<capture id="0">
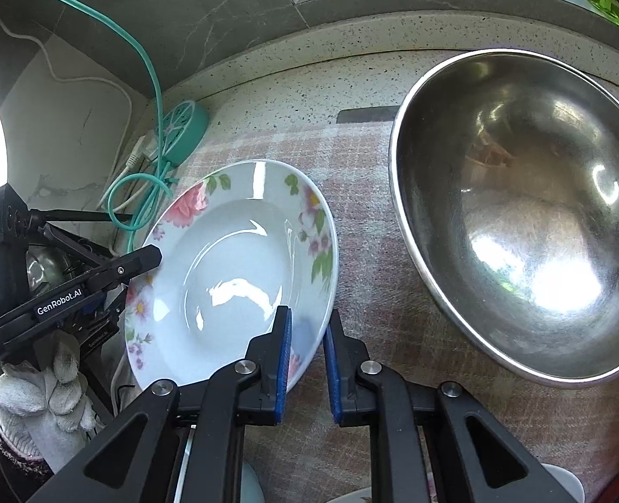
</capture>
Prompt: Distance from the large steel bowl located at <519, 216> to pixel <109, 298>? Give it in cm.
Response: 50.5

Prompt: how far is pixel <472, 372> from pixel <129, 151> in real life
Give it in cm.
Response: 54.2

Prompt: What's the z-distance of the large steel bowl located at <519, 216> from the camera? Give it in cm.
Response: 9.2

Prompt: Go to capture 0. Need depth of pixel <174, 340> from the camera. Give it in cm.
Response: 17.3

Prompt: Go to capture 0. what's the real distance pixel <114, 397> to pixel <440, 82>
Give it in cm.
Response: 47.6

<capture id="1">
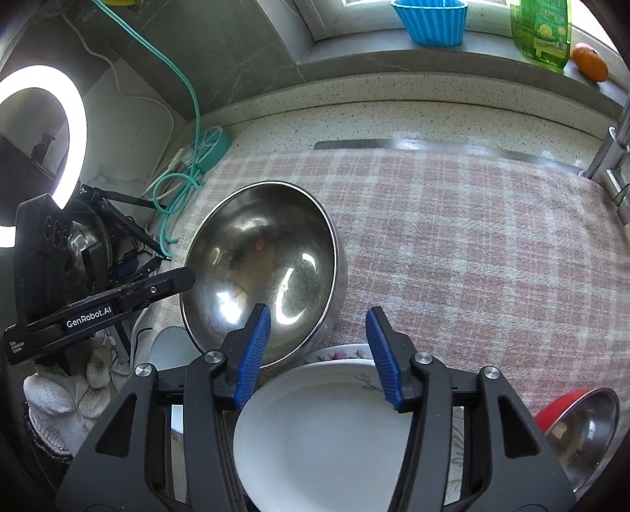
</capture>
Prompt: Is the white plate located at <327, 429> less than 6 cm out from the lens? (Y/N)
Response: N

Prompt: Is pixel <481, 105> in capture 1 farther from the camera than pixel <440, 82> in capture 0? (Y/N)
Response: Y

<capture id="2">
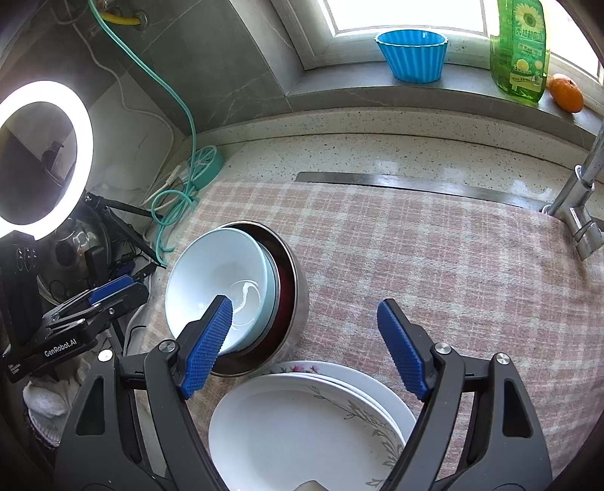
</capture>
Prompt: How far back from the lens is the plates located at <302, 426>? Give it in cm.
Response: 16.0

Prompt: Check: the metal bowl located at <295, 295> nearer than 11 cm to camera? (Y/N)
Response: N

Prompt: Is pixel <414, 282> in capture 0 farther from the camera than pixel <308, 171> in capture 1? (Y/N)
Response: N

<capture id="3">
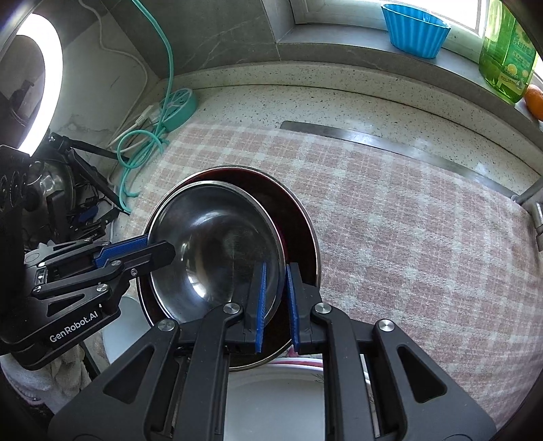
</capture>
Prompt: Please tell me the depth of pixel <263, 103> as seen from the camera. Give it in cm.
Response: 32.5

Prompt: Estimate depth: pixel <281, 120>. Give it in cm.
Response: 29.8

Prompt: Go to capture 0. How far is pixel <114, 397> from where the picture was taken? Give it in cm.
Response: 26.5

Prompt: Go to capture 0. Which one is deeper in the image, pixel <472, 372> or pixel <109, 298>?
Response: pixel <109, 298>

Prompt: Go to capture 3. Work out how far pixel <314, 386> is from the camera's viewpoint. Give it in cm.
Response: 11.6

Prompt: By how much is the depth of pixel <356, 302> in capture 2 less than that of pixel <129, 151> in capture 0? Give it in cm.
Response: 15.7

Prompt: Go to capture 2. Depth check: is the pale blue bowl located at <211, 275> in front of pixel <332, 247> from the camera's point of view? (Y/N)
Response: Y

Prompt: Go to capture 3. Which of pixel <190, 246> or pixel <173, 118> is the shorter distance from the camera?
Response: pixel <190, 246>

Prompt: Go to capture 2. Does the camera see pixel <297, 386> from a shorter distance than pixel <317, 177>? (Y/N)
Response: Y

